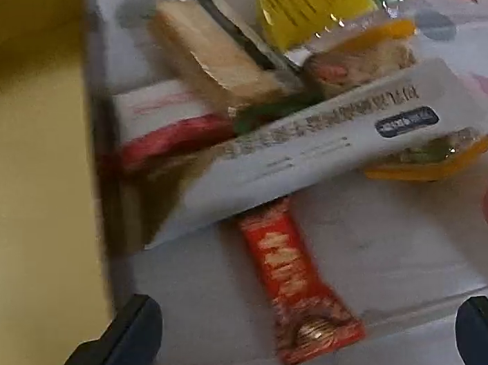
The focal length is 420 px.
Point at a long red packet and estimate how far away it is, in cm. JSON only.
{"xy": [312, 325], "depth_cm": 16.0}
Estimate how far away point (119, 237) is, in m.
0.178
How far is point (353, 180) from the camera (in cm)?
21.2
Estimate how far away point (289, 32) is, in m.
0.210
